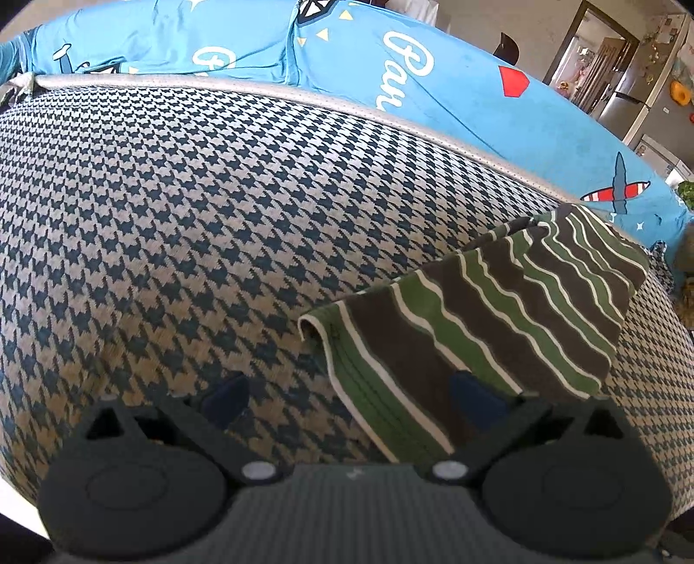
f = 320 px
For this image, determine the depth of the surface at [264, 392].
a) 13.2 inches
b) 6.5 inches

b) 6.5 inches

Is the houndstooth cushion seen at [195, 217] less than 20 inches out from the lens?
a) No
b) Yes

b) Yes

How far back from the lens is the surface at [528, 52]?
a) 55.6 inches
b) 99.4 inches
c) 317.9 inches
d) 177.8 inches

b) 99.4 inches

